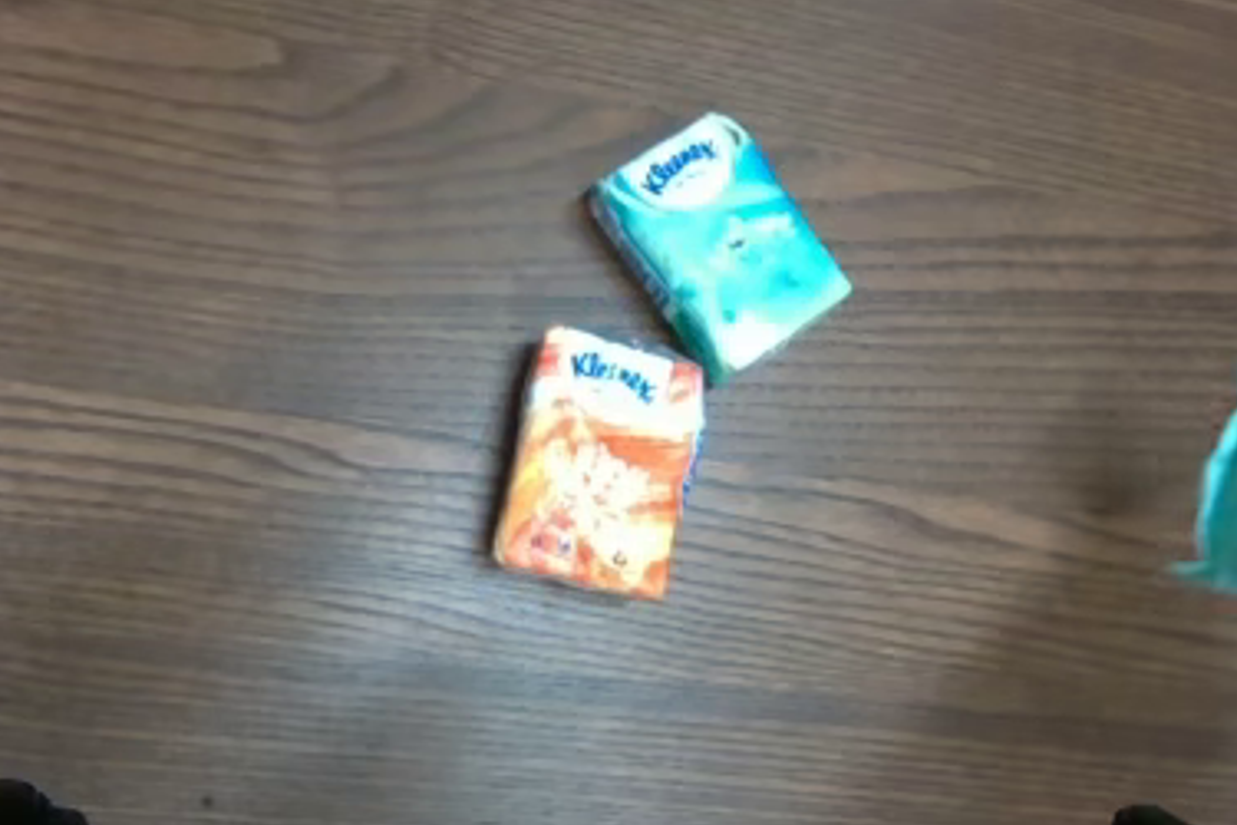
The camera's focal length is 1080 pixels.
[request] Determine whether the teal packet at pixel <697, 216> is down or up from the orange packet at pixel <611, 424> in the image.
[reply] up
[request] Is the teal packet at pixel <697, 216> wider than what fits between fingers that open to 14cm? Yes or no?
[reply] no
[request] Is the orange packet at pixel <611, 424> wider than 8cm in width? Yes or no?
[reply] no
